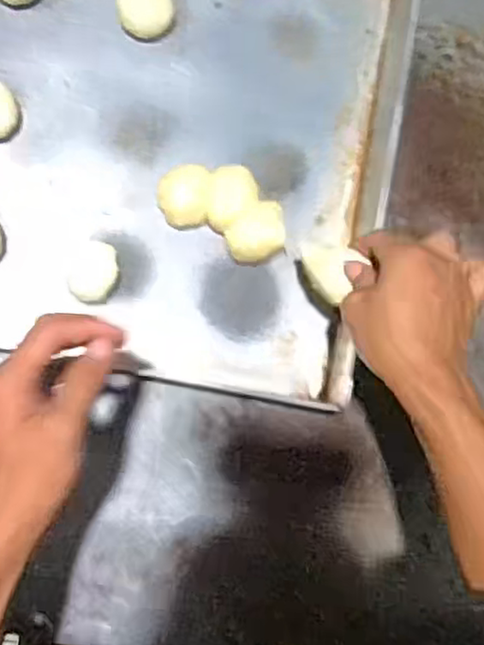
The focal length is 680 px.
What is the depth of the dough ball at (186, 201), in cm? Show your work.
Endpoints: (183, 164), (183, 230)
Real span ≈ 6.2 cm
Apparent span = 230 - 164 = 66 px
Distance = focal length * real span / apparent span = 680 * 6.2 / 66 = 63.9 cm
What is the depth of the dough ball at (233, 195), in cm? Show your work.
Endpoints: (222, 166), (222, 234)
Real span ≈ 6.4 cm
Apparent span = 234 - 166 = 68 px
Distance = focal length * real span / apparent span = 680 * 6.4 / 68 = 64.0 cm
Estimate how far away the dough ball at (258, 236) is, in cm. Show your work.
Endpoints: (256, 202), (256, 264)
Real span ≈ 5.9 cm
Apparent span = 264 - 202 = 62 px
Distance = focal length * real span / apparent span = 680 * 5.9 / 62 = 64.7 cm
